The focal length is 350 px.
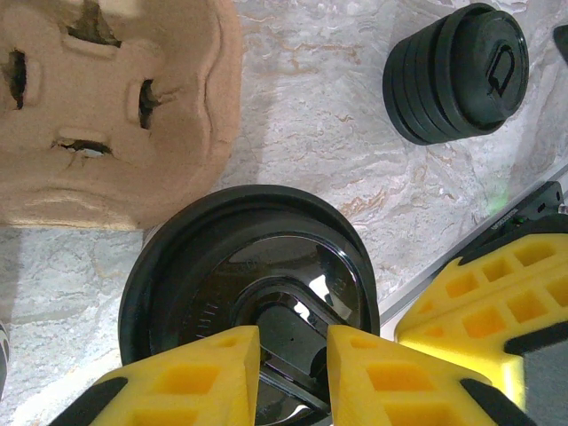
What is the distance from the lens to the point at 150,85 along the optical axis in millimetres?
157

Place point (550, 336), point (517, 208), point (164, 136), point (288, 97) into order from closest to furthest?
point (550, 336) < point (164, 136) < point (288, 97) < point (517, 208)

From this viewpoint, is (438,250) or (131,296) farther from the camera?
(438,250)

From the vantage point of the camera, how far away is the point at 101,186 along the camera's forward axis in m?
0.12

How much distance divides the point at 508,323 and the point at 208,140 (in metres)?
0.11

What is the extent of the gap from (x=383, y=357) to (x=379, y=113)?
0.23 meters

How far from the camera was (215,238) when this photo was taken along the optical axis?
98 millimetres

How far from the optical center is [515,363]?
84 mm

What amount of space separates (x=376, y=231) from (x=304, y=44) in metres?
0.15

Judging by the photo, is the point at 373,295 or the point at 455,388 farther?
the point at 373,295

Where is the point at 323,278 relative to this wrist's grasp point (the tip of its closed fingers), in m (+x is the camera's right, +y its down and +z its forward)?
(0.010, -0.015, 0.016)

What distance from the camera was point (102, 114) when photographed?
148mm

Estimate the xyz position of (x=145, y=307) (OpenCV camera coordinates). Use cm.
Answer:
(-3.9, 2.6, 9.6)

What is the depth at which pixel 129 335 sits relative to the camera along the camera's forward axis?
0.10 meters

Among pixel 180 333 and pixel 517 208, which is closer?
pixel 180 333

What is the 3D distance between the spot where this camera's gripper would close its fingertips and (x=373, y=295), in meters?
0.04

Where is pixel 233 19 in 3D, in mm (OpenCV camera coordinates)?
(-21, -73, 130)

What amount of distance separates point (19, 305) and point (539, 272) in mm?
224

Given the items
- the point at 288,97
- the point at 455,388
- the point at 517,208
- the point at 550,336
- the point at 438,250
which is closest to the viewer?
the point at 455,388

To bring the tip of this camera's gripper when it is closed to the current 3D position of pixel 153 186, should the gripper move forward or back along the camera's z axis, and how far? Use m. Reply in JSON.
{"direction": "forward", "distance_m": 0.033}

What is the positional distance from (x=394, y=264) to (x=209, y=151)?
211mm

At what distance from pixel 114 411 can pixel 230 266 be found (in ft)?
0.15

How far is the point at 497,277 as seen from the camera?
0.384ft

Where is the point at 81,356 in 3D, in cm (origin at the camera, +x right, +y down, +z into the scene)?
(-11.3, 7.8, 18.8)

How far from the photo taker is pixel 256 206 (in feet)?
0.36

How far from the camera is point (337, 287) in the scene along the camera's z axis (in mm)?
111

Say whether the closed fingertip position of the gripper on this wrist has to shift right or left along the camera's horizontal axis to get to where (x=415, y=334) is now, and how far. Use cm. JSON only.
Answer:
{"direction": "right", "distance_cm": 3.9}
